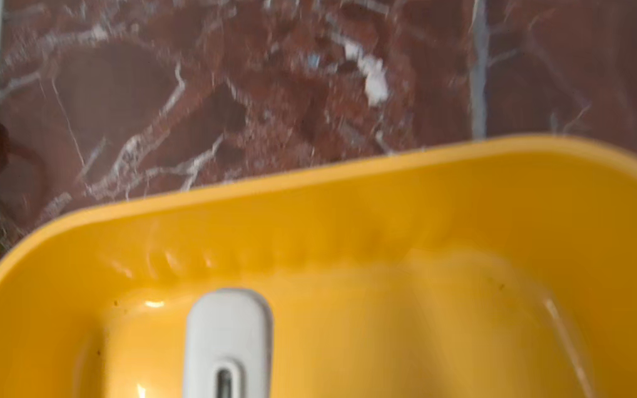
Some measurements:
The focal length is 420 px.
Input: The spot at (x=79, y=269) and the spot at (x=267, y=147): which one is nearer to the camera?
Output: The spot at (x=79, y=269), it seems.
Input: Which of these is closer to the viewer: the spot at (x=421, y=246) or the spot at (x=427, y=166)?
Output: The spot at (x=427, y=166) is closest.
Input: Report the depth value at the spot at (x=299, y=233). (in m) Round it.
Output: It's about 0.18 metres away.
Input: Say the depth of the spot at (x=155, y=255). (in m) Round it.
Output: 0.17 metres from the camera.
Input: Tell me the distance from the camera to the spot at (x=298, y=236). (in m) Round it.
Output: That's 0.18 metres.
